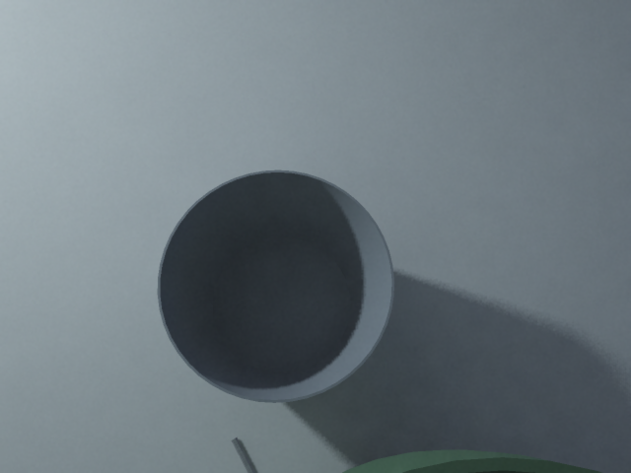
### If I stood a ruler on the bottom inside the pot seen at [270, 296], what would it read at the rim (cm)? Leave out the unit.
6.7

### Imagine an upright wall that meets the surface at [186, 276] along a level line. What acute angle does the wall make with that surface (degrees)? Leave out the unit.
12

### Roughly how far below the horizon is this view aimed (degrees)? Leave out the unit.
74

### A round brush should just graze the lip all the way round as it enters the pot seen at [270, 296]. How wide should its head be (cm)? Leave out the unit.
10.9

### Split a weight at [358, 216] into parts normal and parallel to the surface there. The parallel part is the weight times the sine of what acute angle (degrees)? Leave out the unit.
80

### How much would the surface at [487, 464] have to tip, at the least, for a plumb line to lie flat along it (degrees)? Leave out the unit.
90

